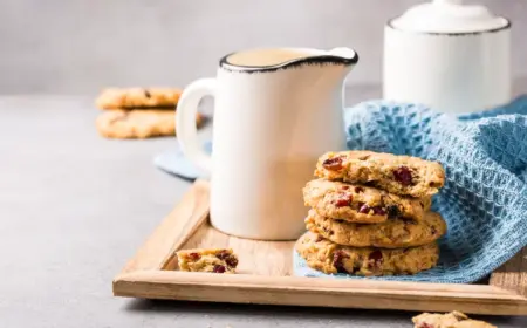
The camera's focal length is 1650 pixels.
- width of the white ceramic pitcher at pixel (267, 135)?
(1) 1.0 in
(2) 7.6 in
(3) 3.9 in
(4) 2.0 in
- (3) 3.9 in
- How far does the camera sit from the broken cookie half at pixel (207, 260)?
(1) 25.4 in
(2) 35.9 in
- (2) 35.9 in
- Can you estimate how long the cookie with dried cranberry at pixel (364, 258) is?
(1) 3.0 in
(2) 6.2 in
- (1) 3.0 in
